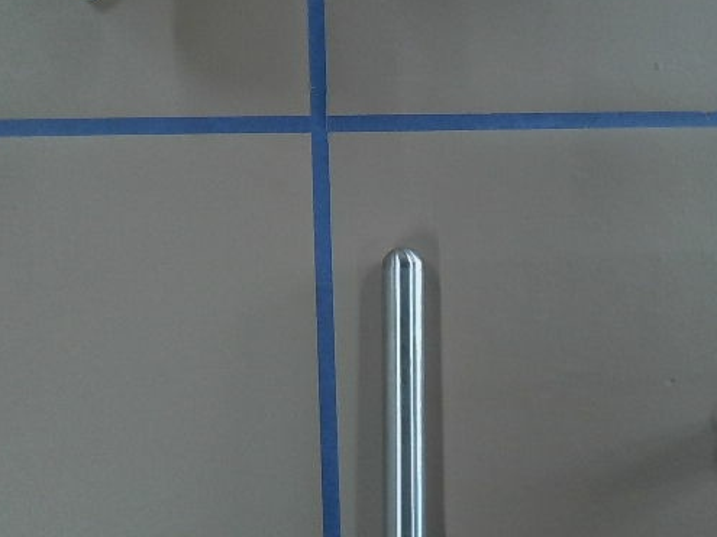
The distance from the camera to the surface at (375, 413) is 0.388 meters.
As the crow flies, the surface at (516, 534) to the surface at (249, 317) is 0.200 meters.
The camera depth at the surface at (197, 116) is 0.385 meters.
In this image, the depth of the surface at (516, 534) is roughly 0.391 meters.
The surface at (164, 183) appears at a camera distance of 0.384 meters.
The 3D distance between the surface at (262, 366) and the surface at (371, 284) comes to 0.078 meters.
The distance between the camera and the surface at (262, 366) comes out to 0.385 meters.
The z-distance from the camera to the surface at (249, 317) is 0.385 meters.
